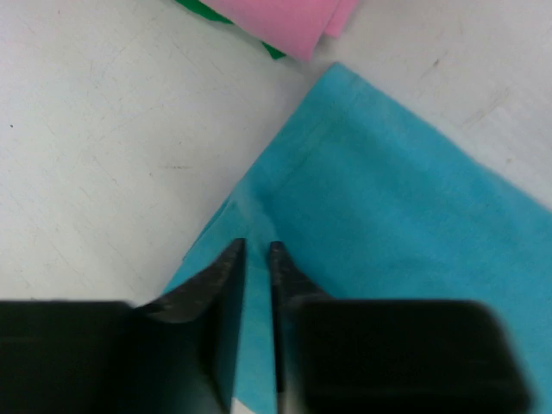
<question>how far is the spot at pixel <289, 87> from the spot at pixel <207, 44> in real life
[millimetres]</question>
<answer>Roughly 51 mm.</answer>
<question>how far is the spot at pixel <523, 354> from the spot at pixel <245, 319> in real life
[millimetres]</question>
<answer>Roughly 140 mm.</answer>
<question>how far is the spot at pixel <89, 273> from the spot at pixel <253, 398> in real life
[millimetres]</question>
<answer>Roughly 130 mm.</answer>
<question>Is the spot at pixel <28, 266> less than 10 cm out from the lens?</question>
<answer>No.</answer>
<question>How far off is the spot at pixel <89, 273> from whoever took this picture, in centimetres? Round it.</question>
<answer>Roughly 22 cm.</answer>
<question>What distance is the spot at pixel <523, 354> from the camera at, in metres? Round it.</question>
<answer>Roughly 0.16 m.</answer>
